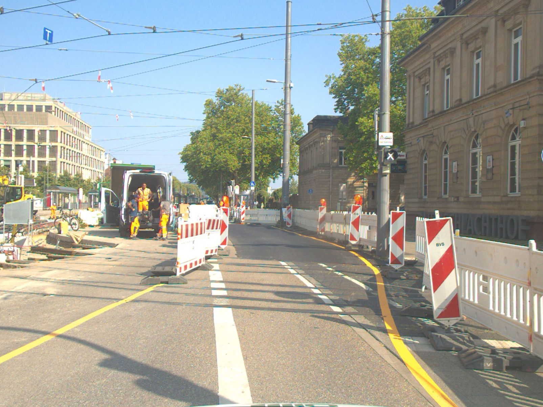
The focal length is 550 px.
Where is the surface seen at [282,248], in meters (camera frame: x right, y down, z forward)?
(0.32, 1.27, 16.12)

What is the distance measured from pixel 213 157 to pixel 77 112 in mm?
50250

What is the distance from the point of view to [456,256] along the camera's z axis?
19.2 feet

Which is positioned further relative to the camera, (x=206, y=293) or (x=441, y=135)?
(x=441, y=135)

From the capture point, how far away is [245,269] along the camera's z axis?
11.8 meters

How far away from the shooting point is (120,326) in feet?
20.5

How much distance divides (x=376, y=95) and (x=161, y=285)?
45.1 metres

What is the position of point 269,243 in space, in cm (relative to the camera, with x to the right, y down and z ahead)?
(-7, 125, 1809)

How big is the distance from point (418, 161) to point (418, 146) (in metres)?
0.88

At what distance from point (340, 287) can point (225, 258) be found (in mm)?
5201

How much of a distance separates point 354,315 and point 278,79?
28778 millimetres

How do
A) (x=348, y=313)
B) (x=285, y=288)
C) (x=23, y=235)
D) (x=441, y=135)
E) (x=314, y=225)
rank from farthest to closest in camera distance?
(x=441, y=135) → (x=314, y=225) → (x=23, y=235) → (x=285, y=288) → (x=348, y=313)

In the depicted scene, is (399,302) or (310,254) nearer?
(399,302)

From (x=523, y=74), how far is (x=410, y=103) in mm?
14036

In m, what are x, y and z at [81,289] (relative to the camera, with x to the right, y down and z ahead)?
(-3.05, 1.31, 8.78)

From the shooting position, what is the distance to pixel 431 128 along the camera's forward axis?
30.5m

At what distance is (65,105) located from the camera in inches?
958

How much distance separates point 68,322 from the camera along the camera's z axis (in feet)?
21.1

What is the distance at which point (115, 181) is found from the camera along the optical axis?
3816cm

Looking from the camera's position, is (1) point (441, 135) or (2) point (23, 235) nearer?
(2) point (23, 235)

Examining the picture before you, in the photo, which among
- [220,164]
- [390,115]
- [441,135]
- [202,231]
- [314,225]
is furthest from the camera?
[220,164]

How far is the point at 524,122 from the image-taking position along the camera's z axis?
833 inches

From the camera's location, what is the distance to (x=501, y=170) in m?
23.1
